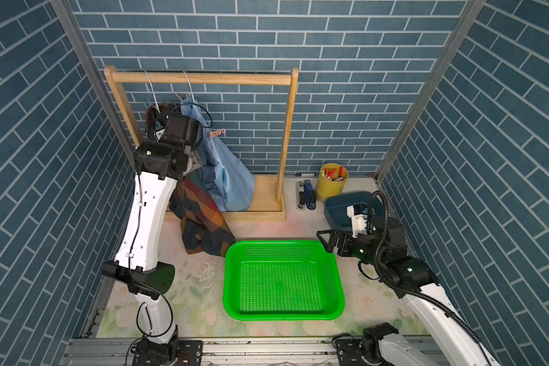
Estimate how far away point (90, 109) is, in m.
0.88
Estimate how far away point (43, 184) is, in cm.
67.8
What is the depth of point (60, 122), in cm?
74.5
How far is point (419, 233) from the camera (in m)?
0.99
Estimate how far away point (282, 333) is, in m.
0.80
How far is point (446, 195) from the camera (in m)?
0.85
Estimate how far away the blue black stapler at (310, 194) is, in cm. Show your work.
Edge pixels: (307, 179), (312, 210)
True span ≈ 14.9 cm
Apparent span = √((312 - 307)² + (210 - 179)²) = 31 px
Focal length ≈ 250 px
Depth = focal length · true span / apparent span = 250 · 14.9 / 31 = 120.2 cm
